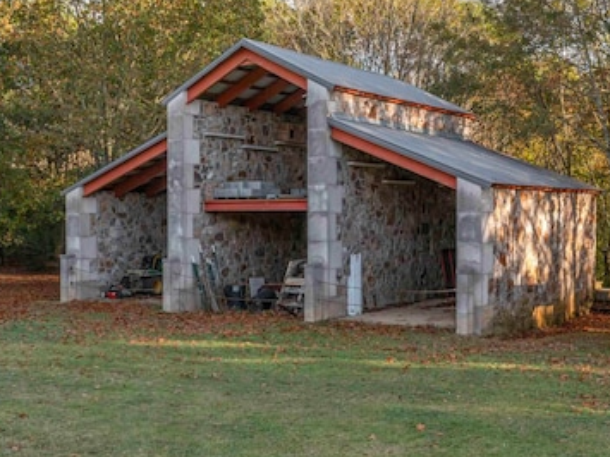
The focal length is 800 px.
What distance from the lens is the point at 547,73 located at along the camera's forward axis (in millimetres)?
24112

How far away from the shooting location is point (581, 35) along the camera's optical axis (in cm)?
2165

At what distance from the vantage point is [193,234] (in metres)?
19.6

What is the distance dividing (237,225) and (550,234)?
25.9 feet

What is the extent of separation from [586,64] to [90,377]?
1715cm

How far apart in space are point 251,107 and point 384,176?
417cm

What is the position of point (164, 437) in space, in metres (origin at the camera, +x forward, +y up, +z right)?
(8.01, -2.10, -1.41)

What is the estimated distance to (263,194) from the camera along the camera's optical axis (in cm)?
1958

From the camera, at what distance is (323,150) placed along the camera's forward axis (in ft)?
57.8

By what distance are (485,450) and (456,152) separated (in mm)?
12124

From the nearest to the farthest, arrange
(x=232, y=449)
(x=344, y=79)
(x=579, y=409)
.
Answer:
(x=232, y=449) < (x=579, y=409) < (x=344, y=79)

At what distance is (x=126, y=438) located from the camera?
26.1 ft

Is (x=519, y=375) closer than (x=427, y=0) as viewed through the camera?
Yes

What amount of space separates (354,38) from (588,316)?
17083 mm

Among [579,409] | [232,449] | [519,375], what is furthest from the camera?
[519,375]

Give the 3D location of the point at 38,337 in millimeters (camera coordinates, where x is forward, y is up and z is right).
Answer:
(14954, -2042, -4982)

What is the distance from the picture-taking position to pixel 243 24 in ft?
92.7

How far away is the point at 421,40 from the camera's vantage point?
102ft

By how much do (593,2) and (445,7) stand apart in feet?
33.1

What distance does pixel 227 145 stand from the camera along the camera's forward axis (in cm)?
2070

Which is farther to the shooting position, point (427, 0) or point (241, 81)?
point (427, 0)

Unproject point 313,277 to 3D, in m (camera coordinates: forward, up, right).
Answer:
(17.48, -1.07, 0.19)

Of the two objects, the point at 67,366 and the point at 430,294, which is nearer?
the point at 67,366
